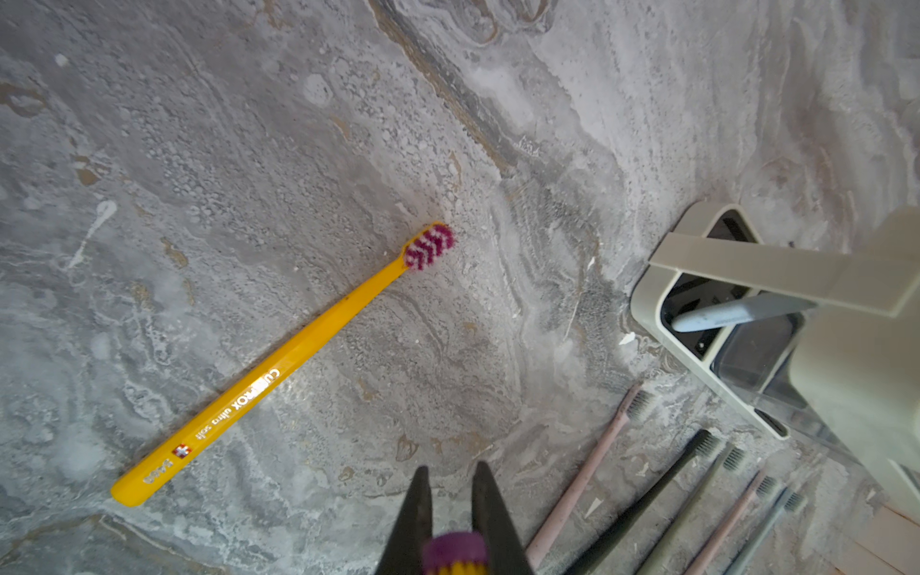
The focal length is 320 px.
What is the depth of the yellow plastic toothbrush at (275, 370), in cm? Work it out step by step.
Physical size ≈ 17.5 cm
Endpoints: (118, 501), (449, 227)
Apparent size = √((449 − 118)² + (501 − 227)²) = 430 px
Distance from the camera = focal length × physical size ÷ apparent size = 320 × 17.5 ÷ 430 = 13.0 cm
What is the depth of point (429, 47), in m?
0.132
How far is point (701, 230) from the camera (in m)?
0.182
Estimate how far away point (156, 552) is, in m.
0.153
